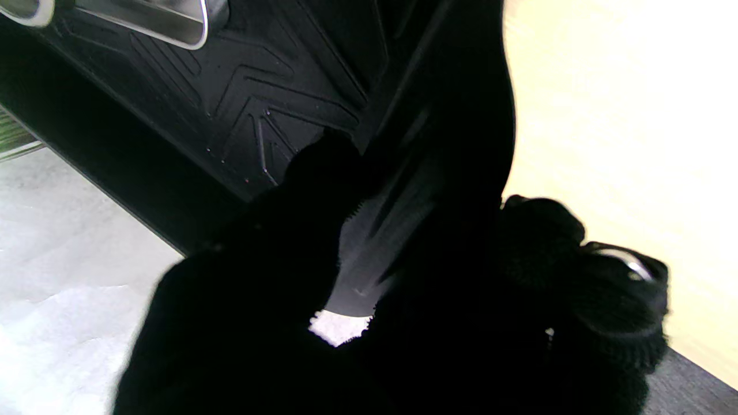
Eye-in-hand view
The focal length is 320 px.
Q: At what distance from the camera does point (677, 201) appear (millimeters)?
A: Roughly 268 millimeters.
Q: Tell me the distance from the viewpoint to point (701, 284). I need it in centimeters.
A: Roughly 31.2 centimeters.
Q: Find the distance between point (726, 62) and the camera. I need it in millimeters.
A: Roughly 192 millimeters.
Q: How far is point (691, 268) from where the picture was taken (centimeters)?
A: Roughly 30.5 centimeters.
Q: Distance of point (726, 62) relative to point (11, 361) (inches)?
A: Roughly 22.6 inches.
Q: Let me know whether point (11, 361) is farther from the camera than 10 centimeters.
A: Yep.
